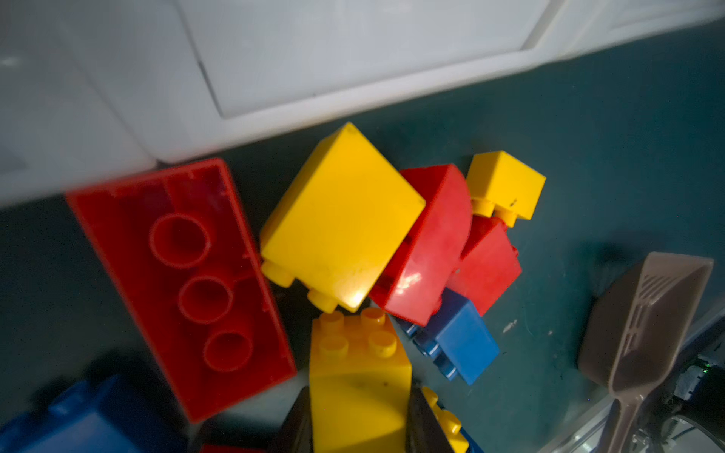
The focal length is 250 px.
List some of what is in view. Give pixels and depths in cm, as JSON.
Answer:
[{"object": "yellow brick", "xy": [359, 384], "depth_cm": 7.1}, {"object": "white containers", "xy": [354, 59], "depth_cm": 5.6}]

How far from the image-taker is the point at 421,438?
6.5cm

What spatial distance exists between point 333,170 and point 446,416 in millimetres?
113

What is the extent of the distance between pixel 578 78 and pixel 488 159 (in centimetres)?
7.7

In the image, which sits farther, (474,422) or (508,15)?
(474,422)

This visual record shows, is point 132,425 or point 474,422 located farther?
point 474,422

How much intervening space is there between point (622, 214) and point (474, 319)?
16.1 centimetres

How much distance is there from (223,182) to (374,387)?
0.221 ft

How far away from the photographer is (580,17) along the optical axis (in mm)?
76

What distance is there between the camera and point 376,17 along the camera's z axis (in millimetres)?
53

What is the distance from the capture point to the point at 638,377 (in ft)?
0.648

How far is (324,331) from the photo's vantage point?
8.6 cm

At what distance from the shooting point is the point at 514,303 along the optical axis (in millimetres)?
151

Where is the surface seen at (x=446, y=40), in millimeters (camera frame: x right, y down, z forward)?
(22, -47, 63)

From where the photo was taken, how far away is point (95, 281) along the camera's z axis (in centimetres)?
7.7

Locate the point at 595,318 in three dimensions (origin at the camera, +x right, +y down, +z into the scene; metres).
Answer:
(0.170, 0.050, 0.181)

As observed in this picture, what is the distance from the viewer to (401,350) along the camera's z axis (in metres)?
0.079

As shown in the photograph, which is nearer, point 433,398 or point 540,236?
point 433,398
